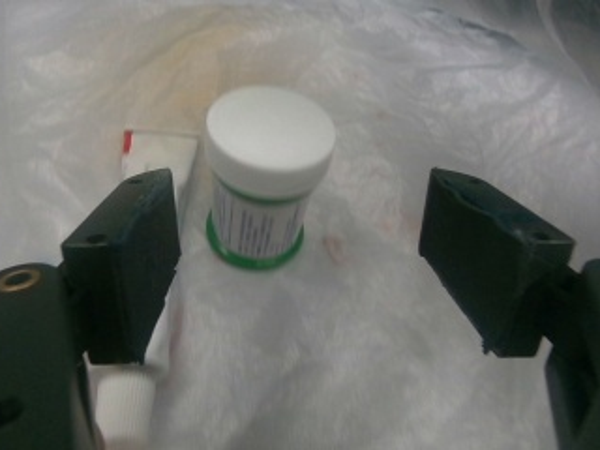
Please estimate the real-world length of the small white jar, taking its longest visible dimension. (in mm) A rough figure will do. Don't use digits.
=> sixty-four millimetres
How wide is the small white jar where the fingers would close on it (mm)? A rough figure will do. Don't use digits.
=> thirty-three millimetres
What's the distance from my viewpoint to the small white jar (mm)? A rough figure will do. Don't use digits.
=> one hundred twenty-one millimetres
